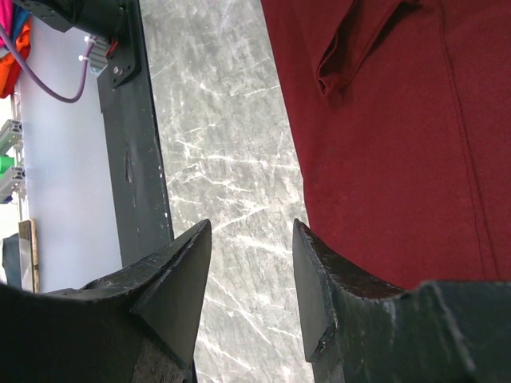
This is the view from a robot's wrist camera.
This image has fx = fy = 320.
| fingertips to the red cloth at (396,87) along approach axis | 127 mm |
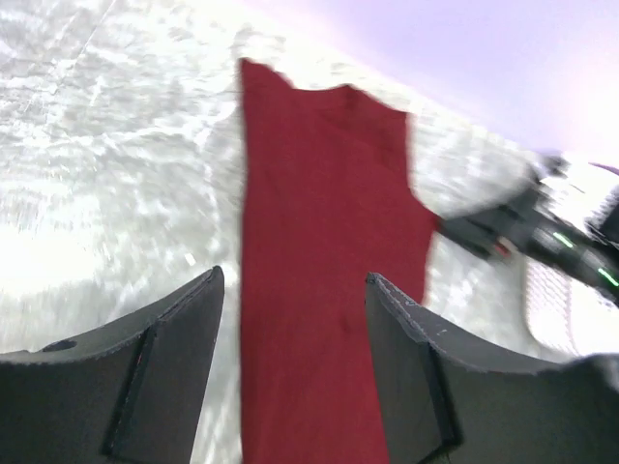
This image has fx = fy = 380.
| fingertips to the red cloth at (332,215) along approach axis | 209 mm |
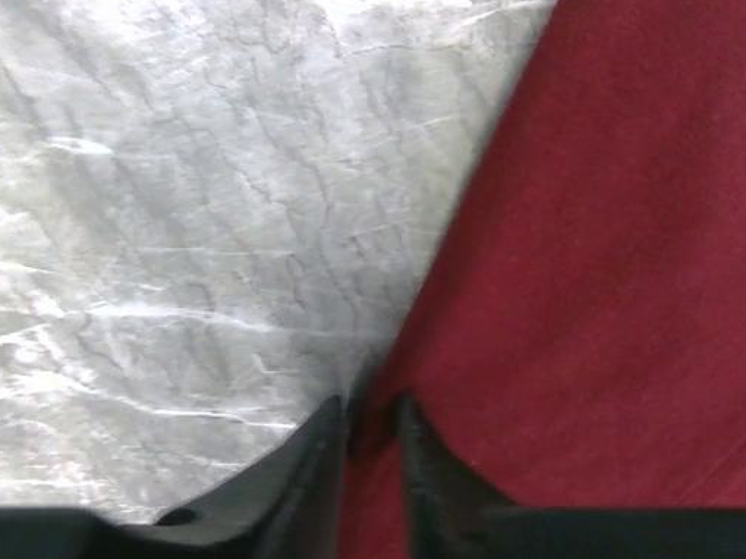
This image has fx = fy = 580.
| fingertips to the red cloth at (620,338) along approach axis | 11 mm |
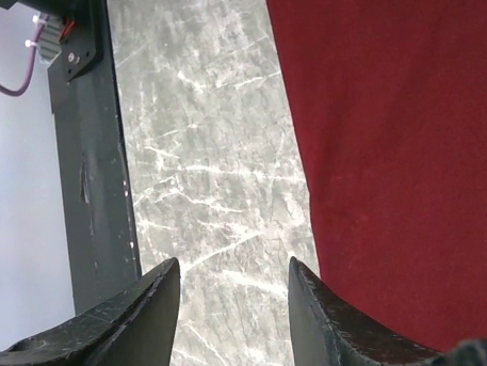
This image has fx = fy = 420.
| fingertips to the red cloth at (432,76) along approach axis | 130 mm |
